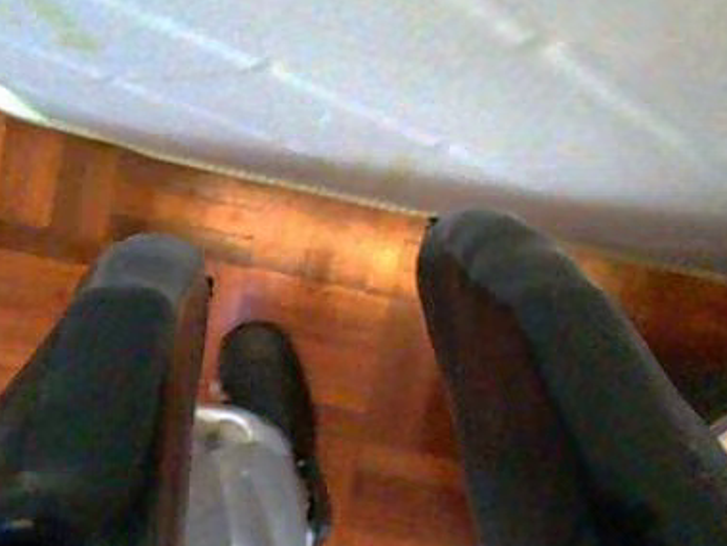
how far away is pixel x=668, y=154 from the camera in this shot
around 30.3cm
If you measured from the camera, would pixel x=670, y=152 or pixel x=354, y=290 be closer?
pixel x=670, y=152
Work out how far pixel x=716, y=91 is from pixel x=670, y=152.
around 8.2cm
